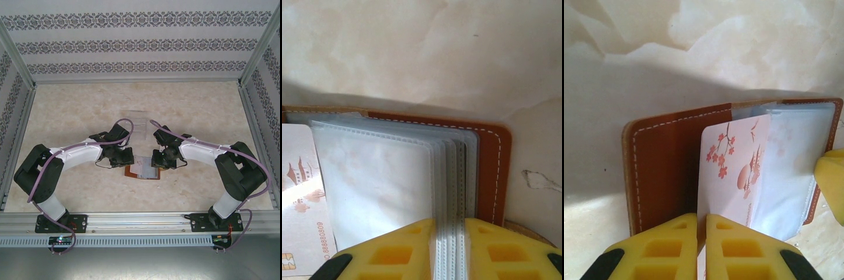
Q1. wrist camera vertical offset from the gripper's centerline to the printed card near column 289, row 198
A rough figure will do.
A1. up: 3mm

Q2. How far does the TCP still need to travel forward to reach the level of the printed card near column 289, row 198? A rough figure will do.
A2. 15mm

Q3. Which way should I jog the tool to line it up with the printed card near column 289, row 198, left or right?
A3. left

